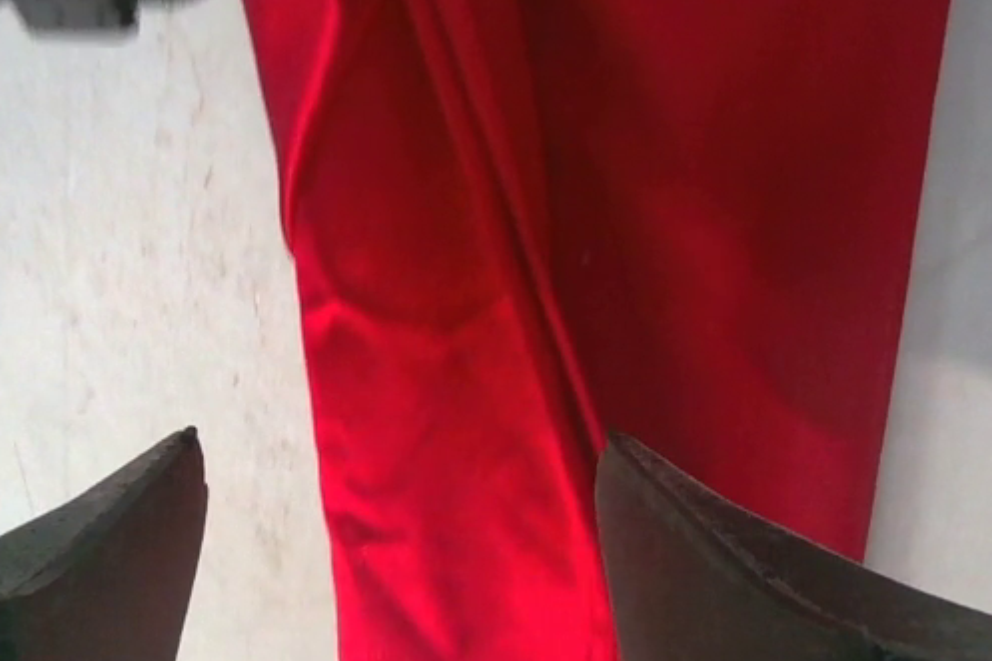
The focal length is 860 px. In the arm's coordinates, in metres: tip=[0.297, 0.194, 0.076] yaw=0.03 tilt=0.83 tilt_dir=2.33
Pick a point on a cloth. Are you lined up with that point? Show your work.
Cloth: at (513, 332)
Spot straight below the gripper: (548, 367)
Error right in the picture: about -0.010 m
Error up in the picture: about 0.006 m
Picture right, in the arm's axes = (cos(yaw), sin(yaw)) = (cos(0.03), sin(0.03)) = (1.000, 0.030)
Picture up, in the arm's axes = (-sin(yaw), cos(yaw)) = (-0.030, 1.000)
Move = error right * picture right + error up * picture up = -0.010 * (1.000, 0.030) + 0.006 * (-0.030, 1.000) = (-0.010, 0.006) m
New position = tip + move = (0.297, 0.194) + (-0.010, 0.006) = (0.287, 0.200) m
Length of the move = sqrt((-0.010)^2 + 0.006^2) = 0.012 m
Lined up (within 0.02 m)? 0.012 < 0.02, so yes
